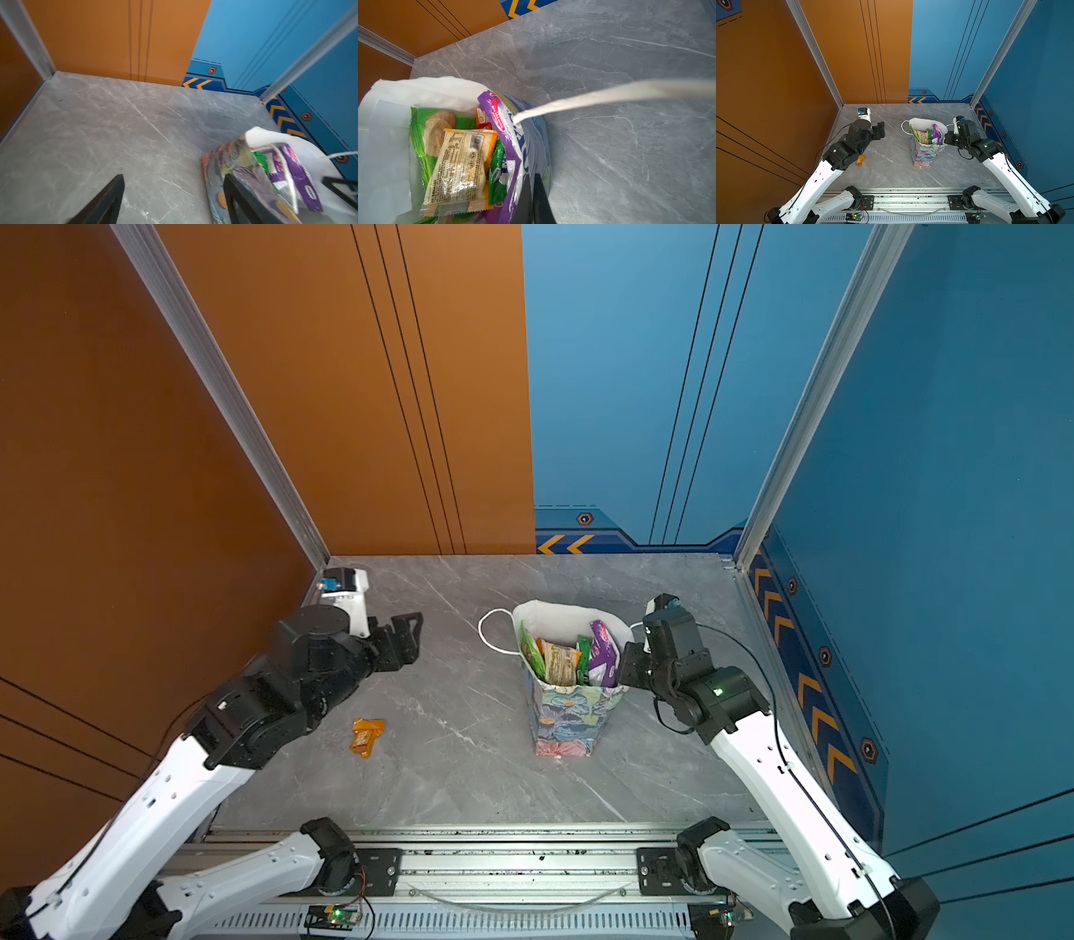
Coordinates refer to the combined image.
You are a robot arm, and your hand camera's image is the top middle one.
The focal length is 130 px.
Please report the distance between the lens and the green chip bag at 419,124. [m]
0.181 meters
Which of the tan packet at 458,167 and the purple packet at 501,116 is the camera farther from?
the tan packet
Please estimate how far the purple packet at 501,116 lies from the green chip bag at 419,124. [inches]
5.7 inches
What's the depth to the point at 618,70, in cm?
31.4 centimeters
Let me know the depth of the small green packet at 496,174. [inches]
6.9 inches
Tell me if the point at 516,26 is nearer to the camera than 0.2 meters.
no
